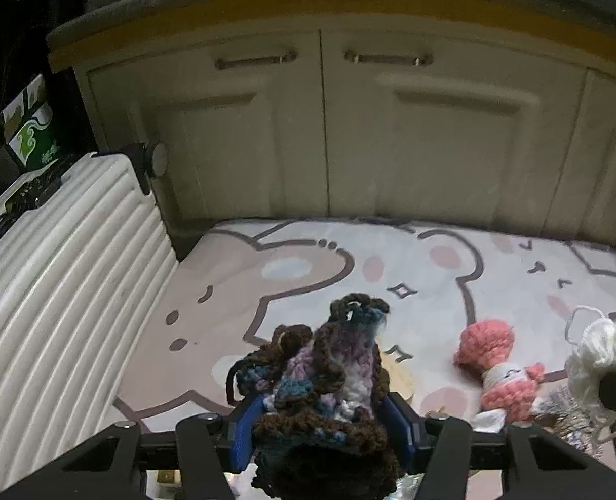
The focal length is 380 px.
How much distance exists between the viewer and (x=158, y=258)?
49.5 centimetres

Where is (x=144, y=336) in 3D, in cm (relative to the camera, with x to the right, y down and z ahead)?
(-20.9, 10.3, 44.0)

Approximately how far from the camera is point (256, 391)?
0.414 ft

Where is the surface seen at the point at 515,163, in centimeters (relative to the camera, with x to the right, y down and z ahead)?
(29.1, -13.4, 47.5)

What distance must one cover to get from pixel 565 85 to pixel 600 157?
129 millimetres

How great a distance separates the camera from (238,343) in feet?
1.344

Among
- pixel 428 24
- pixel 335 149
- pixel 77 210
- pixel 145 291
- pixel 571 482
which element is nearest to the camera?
pixel 571 482

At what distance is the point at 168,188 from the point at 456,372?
1.652 ft

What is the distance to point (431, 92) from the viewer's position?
439 mm

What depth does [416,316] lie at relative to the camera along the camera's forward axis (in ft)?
1.376

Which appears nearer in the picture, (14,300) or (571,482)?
(571,482)

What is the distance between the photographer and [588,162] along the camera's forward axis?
1.436 feet

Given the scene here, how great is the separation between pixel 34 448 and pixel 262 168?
18.22 inches

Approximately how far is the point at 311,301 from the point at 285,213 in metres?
0.193

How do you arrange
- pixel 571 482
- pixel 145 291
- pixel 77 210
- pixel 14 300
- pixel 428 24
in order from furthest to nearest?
1. pixel 145 291
2. pixel 428 24
3. pixel 77 210
4. pixel 14 300
5. pixel 571 482

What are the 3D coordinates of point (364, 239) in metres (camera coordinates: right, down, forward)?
(0.080, -0.016, 0.533)

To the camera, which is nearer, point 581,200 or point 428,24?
point 428,24

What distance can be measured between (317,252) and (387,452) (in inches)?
16.36

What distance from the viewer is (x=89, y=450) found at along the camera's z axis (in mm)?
74

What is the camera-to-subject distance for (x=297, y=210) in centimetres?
59.2

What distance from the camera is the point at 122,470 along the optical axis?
66mm

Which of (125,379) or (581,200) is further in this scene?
(581,200)

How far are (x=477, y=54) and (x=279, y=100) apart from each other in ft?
0.860
